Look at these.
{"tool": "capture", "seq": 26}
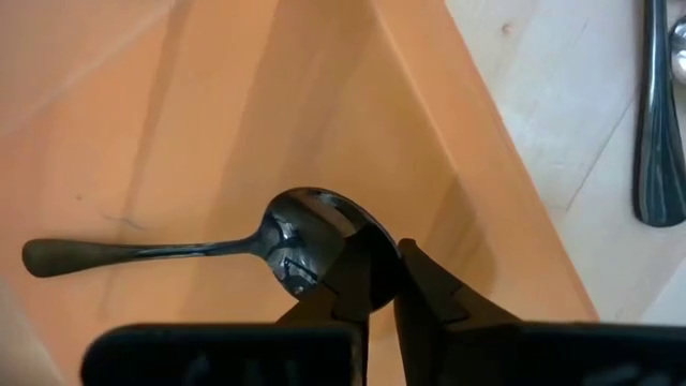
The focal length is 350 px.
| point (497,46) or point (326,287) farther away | point (497,46) |
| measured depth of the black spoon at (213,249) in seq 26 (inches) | 5.6 |
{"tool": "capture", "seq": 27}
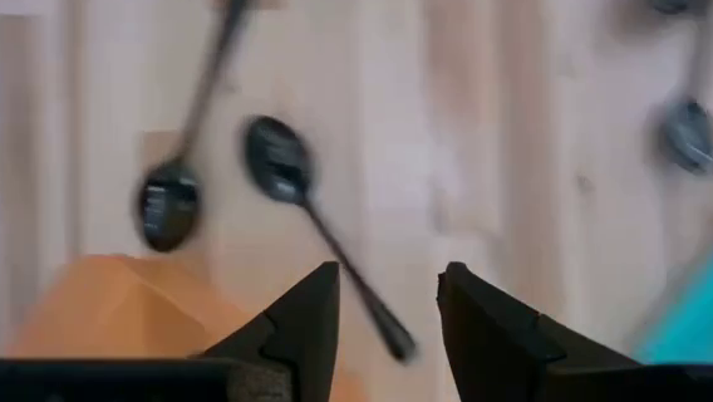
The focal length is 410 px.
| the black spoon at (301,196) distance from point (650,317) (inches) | 9.2 |
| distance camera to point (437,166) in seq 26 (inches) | 5.1 |
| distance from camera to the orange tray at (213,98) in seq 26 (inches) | 5.2 |
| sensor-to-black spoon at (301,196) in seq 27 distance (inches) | 9.7 |
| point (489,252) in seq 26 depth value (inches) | 5.3 |
